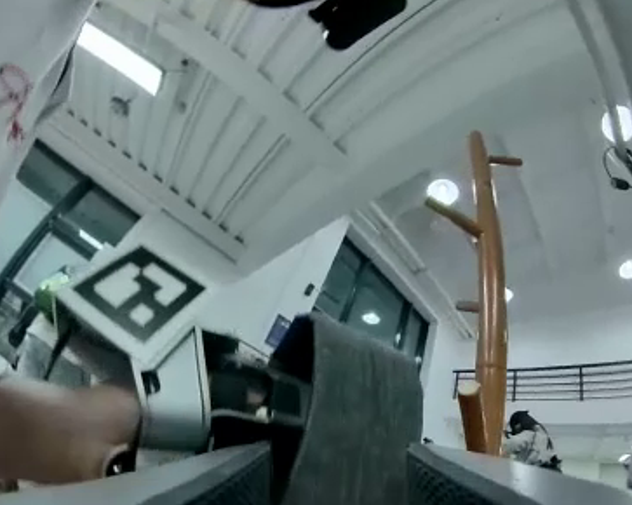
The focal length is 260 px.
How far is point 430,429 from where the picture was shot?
4.251m

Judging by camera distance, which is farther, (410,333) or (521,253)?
(410,333)

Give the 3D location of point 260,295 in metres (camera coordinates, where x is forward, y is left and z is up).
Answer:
(3.267, 0.710, -0.525)

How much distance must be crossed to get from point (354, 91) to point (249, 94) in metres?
0.686

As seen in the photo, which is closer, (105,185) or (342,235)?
(105,185)

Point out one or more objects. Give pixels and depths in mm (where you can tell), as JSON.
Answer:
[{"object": "strap", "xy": [333, 493]}, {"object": "pole", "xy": [486, 300], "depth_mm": 247}]

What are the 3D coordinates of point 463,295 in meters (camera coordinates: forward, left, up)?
(4.844, -3.011, -0.771)

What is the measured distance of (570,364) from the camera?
10.658ft

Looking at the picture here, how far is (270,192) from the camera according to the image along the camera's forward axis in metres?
2.383

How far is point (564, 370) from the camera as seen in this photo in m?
3.296

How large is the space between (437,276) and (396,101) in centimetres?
406.6

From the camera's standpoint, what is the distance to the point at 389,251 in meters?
4.675

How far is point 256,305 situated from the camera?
125.61 inches

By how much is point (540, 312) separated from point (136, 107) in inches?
263.16

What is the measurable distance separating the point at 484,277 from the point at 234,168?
2.402 meters

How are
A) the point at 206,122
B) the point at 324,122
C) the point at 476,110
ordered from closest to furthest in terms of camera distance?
the point at 476,110, the point at 324,122, the point at 206,122

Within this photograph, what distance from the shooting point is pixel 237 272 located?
3.199 m

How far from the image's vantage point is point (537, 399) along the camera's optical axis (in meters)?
3.386
